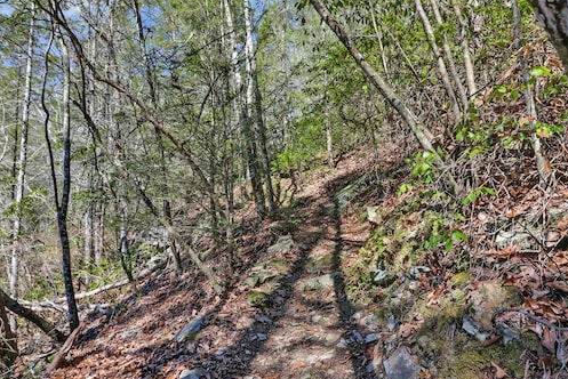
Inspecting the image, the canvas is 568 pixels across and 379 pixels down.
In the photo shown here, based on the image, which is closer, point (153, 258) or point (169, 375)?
point (169, 375)

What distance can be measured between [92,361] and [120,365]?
2.33ft

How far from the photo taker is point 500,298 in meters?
2.69

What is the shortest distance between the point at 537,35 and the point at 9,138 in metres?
13.4

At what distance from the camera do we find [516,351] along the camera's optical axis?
2.36 metres

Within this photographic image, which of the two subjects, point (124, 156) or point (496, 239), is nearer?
point (496, 239)

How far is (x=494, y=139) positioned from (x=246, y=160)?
5.12 meters

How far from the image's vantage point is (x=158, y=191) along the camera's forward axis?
6.05 metres

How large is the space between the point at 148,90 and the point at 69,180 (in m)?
2.87

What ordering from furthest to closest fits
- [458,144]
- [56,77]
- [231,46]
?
[56,77], [231,46], [458,144]

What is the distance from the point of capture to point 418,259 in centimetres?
392

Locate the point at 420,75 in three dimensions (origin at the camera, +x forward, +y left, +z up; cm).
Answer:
(533, -203, 170)

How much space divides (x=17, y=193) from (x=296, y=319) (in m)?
8.21

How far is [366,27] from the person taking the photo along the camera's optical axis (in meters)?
6.31

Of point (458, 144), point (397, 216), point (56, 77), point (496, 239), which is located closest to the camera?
point (496, 239)

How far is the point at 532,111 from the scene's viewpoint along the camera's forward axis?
10.8ft

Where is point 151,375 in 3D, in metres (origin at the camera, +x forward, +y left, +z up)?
(3.55, 1.40, -1.96)

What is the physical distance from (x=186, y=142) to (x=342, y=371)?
12.9 ft

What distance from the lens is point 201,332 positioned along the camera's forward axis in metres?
4.21

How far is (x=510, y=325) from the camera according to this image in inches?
97.5

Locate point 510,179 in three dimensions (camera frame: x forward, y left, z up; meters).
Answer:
(3.75, -2.39, 0.10)

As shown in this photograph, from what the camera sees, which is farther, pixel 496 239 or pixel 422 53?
pixel 422 53

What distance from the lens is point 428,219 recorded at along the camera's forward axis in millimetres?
3719
